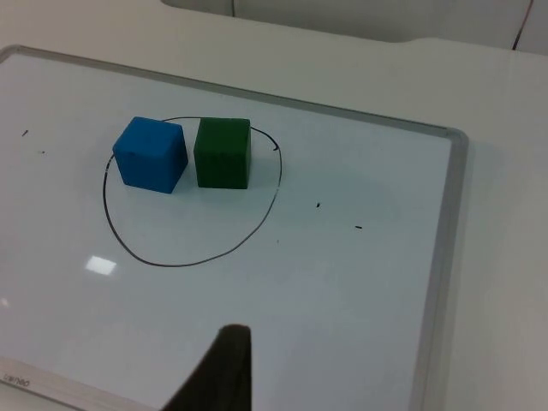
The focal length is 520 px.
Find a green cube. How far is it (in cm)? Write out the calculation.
Pixel: (223, 139)
Edge pixels: (222, 118), (222, 187)
Apparent span = 187 − 118 = 69 px
True span ≈ 6.6 cm
Distance from the camera = focal length × true span ÷ apparent span = 520 × 6.6 ÷ 69 = 49.7 cm
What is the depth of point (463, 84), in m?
0.643
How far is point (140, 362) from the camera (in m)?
0.395
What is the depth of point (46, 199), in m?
0.506
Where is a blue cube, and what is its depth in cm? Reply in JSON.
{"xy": [149, 150], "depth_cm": 47.7}
